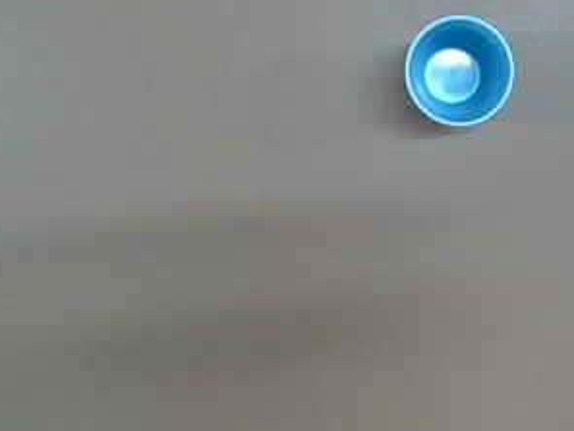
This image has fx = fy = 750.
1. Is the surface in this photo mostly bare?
Yes, most of the surface is bare.
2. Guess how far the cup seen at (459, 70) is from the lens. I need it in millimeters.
~616 millimetres.
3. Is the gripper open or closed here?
Can't tell; no gripper is visible.
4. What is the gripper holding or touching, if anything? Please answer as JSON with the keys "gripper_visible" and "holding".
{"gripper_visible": false, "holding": null}
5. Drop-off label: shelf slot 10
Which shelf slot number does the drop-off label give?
Slot 10
